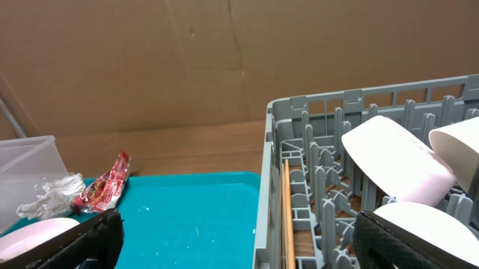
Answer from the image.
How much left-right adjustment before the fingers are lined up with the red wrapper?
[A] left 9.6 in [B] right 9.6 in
[A] left 9.6 in
